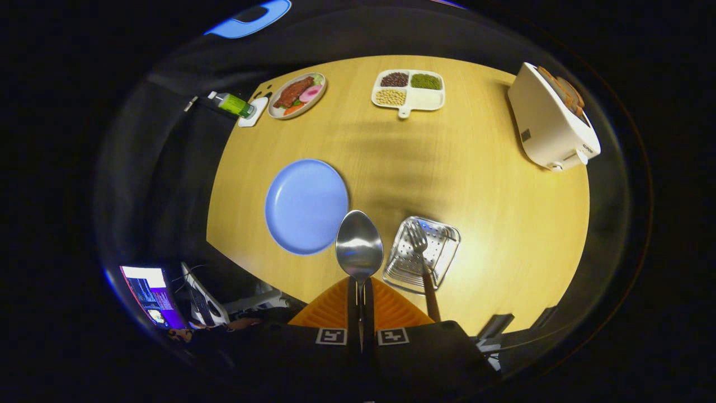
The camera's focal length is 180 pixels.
Determine whether the wooden worktop @ 475,184 is positioned at a distance of less than 50 centimeters from the camera. (yes/no) Answer: yes
Say the depth of the surface at 379,112. Answer in cm. A rough figure will do. Answer: 35
How far away does the surface at 356,127 sit from the point where this was shot in cm? A rough figure will do. Answer: 36
Which one is closer to the lens, the surface at 321,228 or the surface at 261,162, in this image? Answer: surface at 321,228
So how far away from us is the surface at 434,266 in this picture in cm? A rough figure will do. Answer: 27
what depth is the surface at 432,199 at
Answer in cm. A rough figure will do. Answer: 29
Find the distance between the surface at 491,285 and the camera. Answer in cm. A rough figure will do. Answer: 24
dist the surface at 261,162 to the wooden worktop @ 475,184 in cm? A rough figure will do. Answer: 52
